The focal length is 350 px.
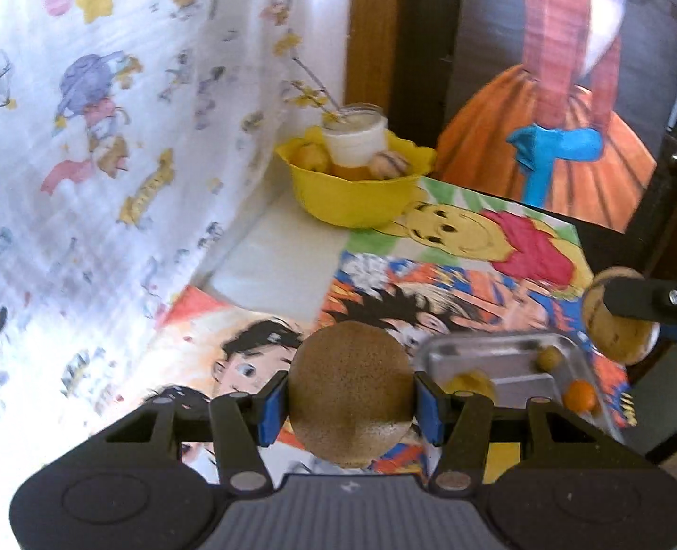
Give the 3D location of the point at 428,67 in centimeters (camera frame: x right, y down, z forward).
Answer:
(18.9, -45.2, 64.7)

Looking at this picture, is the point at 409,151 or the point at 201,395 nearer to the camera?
the point at 201,395

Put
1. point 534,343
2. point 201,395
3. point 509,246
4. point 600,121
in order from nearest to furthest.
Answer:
point 201,395, point 534,343, point 509,246, point 600,121

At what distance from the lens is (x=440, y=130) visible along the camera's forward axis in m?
0.735

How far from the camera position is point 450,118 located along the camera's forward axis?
709mm

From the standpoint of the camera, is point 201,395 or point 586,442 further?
point 201,395

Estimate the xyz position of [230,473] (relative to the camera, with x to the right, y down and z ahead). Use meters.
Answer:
(-0.022, 0.040, 0.060)

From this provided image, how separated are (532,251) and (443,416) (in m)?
0.469

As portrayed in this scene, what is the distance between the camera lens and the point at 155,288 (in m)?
0.266

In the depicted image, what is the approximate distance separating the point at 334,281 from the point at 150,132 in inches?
10.19

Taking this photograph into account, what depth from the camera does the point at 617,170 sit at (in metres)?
0.647

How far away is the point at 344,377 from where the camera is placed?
0.383 feet

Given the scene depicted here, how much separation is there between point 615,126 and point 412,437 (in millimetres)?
837

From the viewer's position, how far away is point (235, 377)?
0.302 meters

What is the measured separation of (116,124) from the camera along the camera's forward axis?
0.174 metres

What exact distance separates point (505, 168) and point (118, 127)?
79.9 centimetres

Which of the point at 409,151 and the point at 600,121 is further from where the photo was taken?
the point at 600,121

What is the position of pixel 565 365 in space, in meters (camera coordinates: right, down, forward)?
(0.244, 0.094, 0.311)

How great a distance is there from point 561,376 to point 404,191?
0.291 m

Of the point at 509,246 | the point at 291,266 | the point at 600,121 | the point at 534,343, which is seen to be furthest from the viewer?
the point at 600,121

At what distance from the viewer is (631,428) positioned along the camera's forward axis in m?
0.246

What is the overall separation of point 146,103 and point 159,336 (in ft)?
0.719

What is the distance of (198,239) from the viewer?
1.083 feet
